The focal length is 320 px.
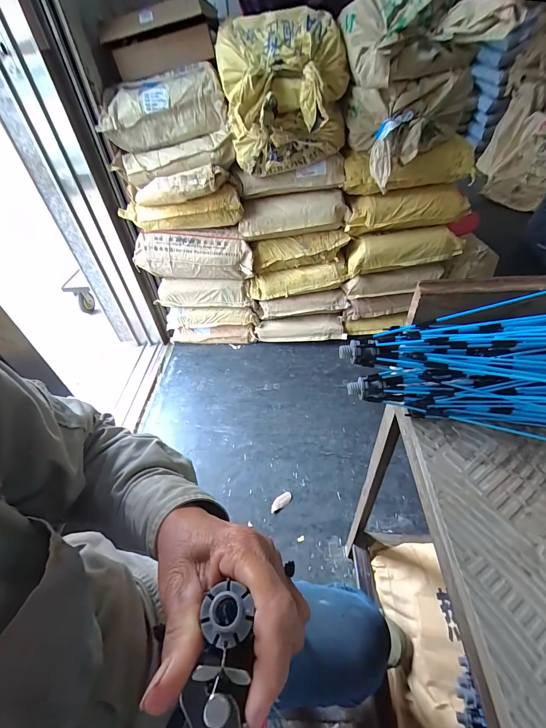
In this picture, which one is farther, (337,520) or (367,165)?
(367,165)

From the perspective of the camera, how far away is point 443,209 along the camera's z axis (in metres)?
1.14

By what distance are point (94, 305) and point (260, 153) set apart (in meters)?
1.32

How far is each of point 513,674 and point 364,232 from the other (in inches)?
48.77

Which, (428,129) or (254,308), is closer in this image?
(428,129)

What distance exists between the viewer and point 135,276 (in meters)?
1.31

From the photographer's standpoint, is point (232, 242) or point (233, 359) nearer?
point (232, 242)

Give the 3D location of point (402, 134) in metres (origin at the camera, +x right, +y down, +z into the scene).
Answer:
(0.398, -0.707, 0.976)

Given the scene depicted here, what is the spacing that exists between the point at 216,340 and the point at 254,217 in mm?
604

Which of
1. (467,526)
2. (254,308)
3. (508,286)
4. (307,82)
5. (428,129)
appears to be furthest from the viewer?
(254,308)

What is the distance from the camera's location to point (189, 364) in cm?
147.5

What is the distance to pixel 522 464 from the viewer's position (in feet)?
0.97

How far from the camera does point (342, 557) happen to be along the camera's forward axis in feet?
2.94

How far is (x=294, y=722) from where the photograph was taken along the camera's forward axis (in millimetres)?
693

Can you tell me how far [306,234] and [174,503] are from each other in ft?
3.83

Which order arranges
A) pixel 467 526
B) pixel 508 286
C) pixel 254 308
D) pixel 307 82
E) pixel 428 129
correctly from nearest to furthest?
1. pixel 467 526
2. pixel 508 286
3. pixel 307 82
4. pixel 428 129
5. pixel 254 308

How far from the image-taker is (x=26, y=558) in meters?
0.19

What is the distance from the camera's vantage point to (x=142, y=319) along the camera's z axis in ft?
4.85

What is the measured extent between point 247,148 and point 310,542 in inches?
49.94

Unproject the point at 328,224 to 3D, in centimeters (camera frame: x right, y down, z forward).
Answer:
(20.6, -52.2, 118.4)

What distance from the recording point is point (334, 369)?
1.40 m

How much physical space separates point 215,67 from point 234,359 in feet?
3.35

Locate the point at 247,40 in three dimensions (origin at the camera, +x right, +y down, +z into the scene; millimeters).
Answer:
(-65, -819, 803)
